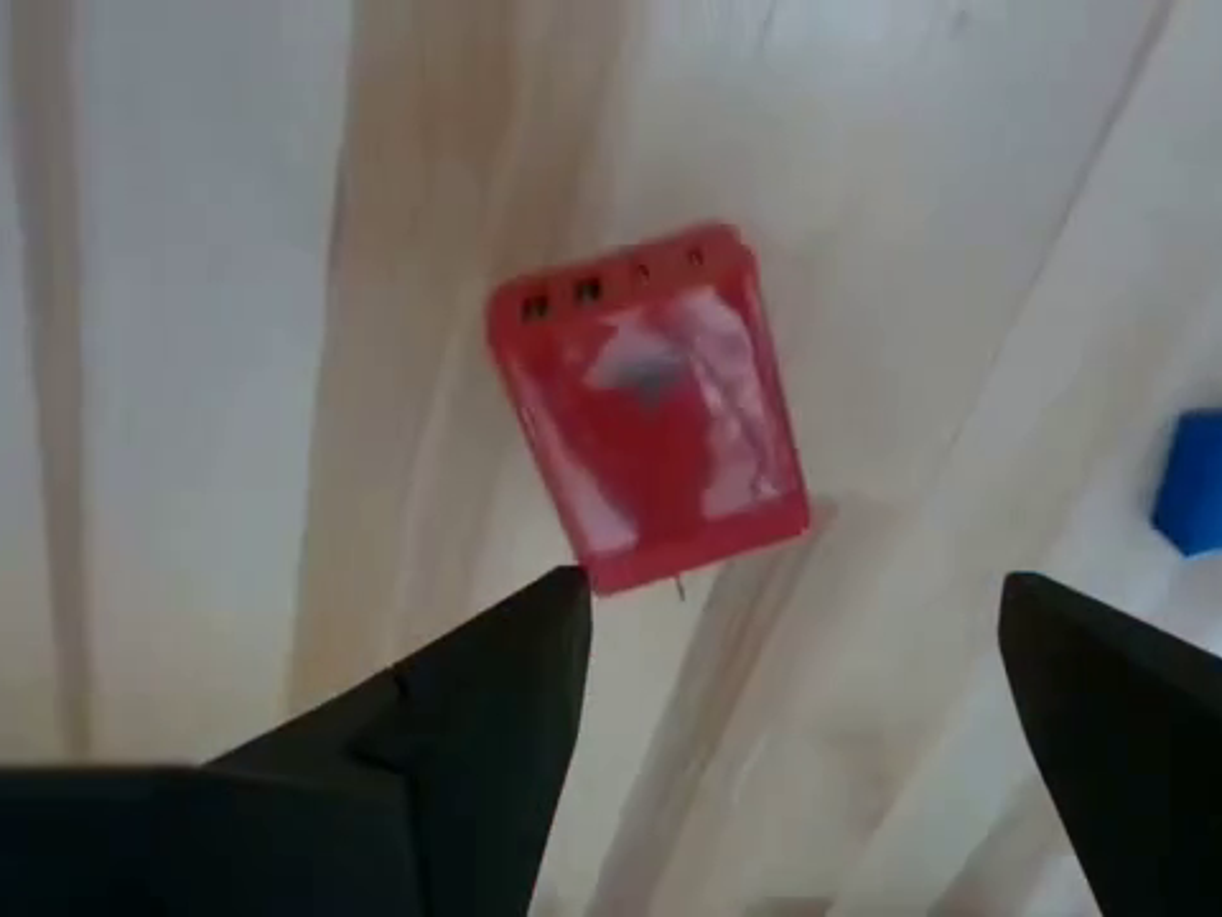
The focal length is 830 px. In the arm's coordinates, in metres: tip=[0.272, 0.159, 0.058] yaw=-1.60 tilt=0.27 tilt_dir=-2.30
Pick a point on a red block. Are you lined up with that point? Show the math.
Red block: pixel (627, 332)
Spot straight below the gripper: (731, 442)
Offset right in the picture ≈ -0.017 m
Offset up in the picture ≈ 0.023 m
Picture right, in the arm's axes = (cos(yaw), sin(yaw)) = (cos(-1.60), sin(-1.60)) = (-0.029, -1.000)
Picture up, in the arm's axes = (-sin(yaw), cos(yaw)) = (1.000, -0.029)
Move = offset right × picture right + offset up × picture up = -0.017 × (-0.029, -1.000) + 0.023 × (1.000, -0.029) = (0.023, 0.016) m
Target = tip + move = (0.272, 0.159) + (0.023, 0.016) = (0.295, 0.175) m
Length of the move = √(0.023² + 0.016²) = 0.028 m
Lined up (within 0.02 m)? 0.028 ≥ 0.02, so no
